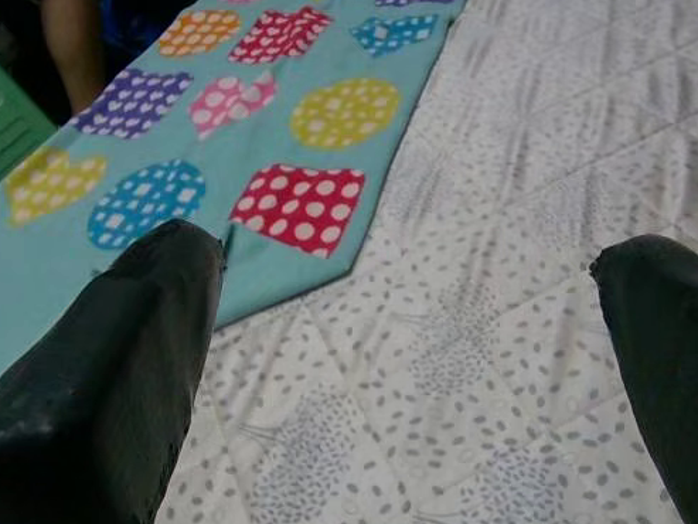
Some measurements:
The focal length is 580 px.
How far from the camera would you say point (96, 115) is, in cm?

about 78.4 centimeters

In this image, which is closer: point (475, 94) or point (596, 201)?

point (596, 201)

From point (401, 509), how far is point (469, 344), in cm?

about 12.9 centimeters

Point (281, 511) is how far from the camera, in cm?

about 40.0 centimeters

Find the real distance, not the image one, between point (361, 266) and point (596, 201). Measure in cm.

about 21.6 centimeters

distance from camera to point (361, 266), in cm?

about 52.0 centimeters

